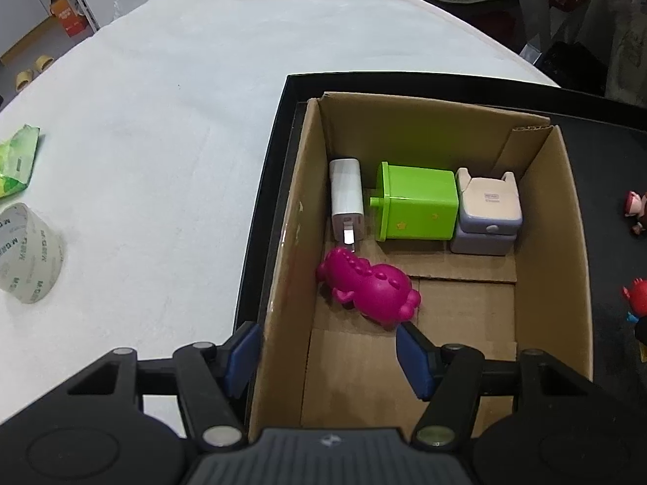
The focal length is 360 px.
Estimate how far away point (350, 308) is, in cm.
24.5
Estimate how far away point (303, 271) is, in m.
0.20
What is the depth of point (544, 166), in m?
0.20
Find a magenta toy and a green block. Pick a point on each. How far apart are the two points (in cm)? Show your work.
Magenta toy: pixel (381, 292), depth ≈ 21.7 cm
Green block: pixel (416, 202), depth ≈ 22.0 cm
Gap in the image plane ≈ 6.0 cm
Depth gap = 22.0 - 21.7 = 0.3 cm
Total distance = √(gap in the image plane² + depth gap²) = √(6.0² + 0.3²) = 6.0 cm
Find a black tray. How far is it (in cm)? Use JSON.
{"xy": [620, 146], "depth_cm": 28.3}
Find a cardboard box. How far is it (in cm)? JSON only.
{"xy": [329, 368], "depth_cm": 22.9}
